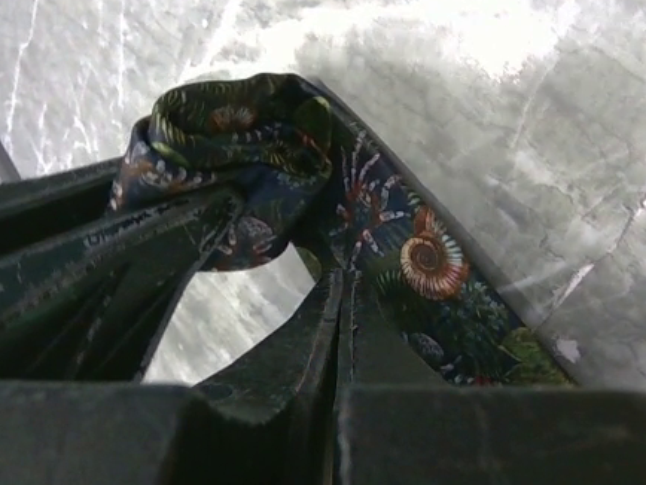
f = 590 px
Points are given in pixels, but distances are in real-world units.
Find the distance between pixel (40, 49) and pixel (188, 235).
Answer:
approximately 271 mm
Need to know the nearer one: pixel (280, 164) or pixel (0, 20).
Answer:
pixel (280, 164)
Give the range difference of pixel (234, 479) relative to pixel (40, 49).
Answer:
approximately -306 mm
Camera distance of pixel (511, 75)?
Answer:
approximately 125 mm
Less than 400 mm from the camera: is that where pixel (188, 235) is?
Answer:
yes
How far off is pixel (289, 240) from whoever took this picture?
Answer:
approximately 182 mm
